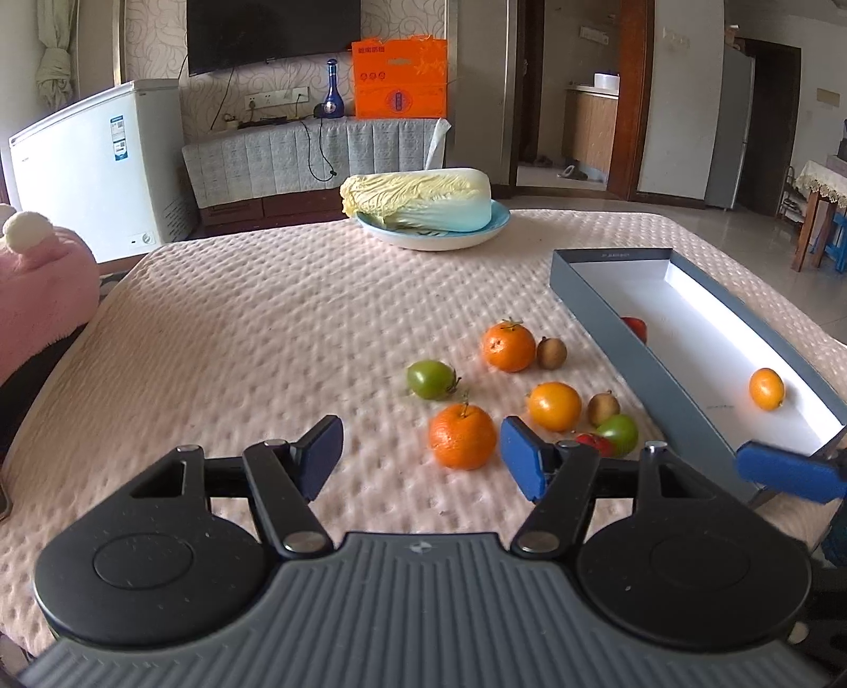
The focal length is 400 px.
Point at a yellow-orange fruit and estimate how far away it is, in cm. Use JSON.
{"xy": [555, 406], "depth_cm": 23.3}
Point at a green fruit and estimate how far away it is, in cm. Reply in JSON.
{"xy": [430, 379], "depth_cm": 25.7}
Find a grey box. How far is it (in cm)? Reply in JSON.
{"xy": [592, 297], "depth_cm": 31.2}
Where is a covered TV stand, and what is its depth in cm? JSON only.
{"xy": [317, 159], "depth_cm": 157.9}
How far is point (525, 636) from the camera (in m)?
0.040
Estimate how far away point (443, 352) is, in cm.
31.1
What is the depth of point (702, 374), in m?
0.275
